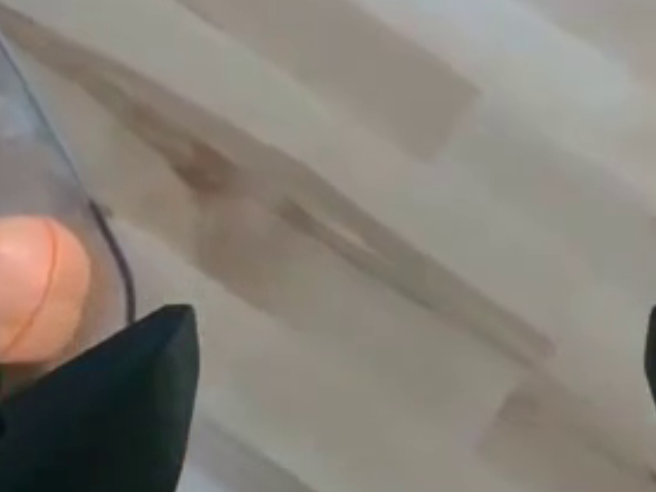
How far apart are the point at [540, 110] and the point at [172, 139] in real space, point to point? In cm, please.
~15.8 cm
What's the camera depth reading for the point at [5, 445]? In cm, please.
~6.8 cm
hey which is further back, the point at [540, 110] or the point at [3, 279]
the point at [540, 110]
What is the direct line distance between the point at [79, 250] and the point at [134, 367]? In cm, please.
~20.0 cm
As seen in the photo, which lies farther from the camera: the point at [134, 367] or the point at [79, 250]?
the point at [79, 250]
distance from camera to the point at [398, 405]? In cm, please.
~30.9 cm
